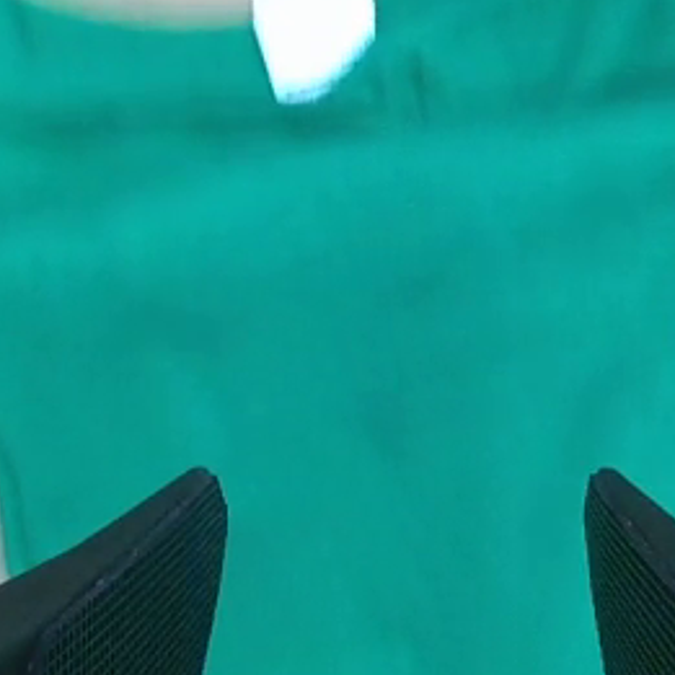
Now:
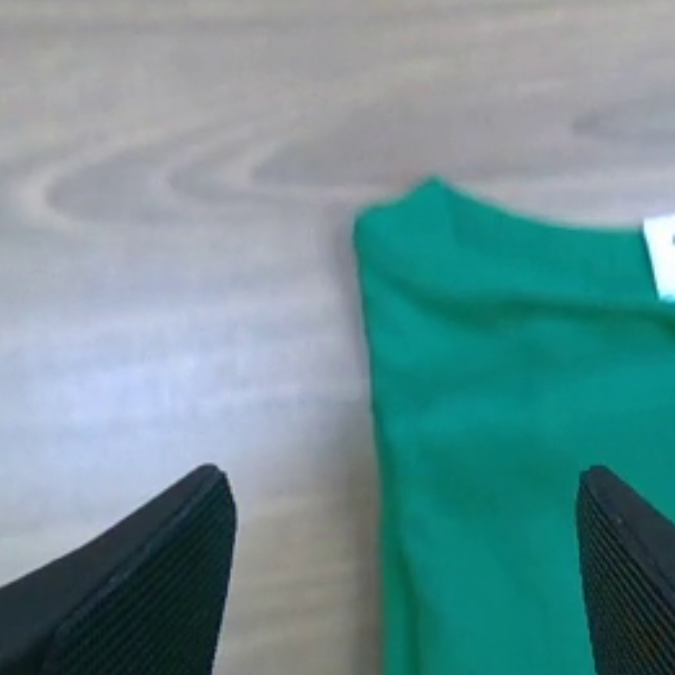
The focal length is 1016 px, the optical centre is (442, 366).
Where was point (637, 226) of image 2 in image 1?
[244, 2]
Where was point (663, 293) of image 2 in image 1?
[278, 84]
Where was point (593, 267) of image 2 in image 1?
[194, 59]
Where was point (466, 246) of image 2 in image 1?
[39, 45]
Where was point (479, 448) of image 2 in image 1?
[51, 275]
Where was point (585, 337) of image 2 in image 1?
[189, 138]
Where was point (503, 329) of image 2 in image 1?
[93, 139]
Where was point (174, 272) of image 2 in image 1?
out of view
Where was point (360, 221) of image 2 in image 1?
out of view
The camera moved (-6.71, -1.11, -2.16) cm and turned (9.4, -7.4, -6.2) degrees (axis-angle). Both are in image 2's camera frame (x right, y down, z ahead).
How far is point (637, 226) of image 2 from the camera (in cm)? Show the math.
Match in image 1: (244, 2)
Lens distortion: small
With the camera's turn undone = (244, 2) rotated by (-9.4, 7.4, 6.2) degrees = (412, 174)
Shift in x = 412 - 637 = -225 px
Pixels from centre = 412 - 442 = -30 px
Depth = (focal length × move right - pixels from centre × move ahead) / shift = (1016 × (-6.71) - (-30) × (-2.16)) / (-225) = (-6817.36 - 64.8) / (-225) = -6882.16 / (-225) = 30.6 cm
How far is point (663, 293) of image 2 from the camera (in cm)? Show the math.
Match in image 1: (278, 84)
Lens distortion: small
With the camera's turn undone = (278, 84) rotated by (-9.4, 7.4, 6.2) degrees = (435, 251)
Shift in x = 435 - 663 = -228 px
Pixels from centre = 435 - 442 = -7 px
Depth = (focal length × move right - pixels from centre × move ahead) / shift = (1016 × (-6.71) - (-7) × (-2.16)) / (-228) = (-6817.36 - 15.12) / (-228) = -6832.48 / (-228) = 30.0 cm
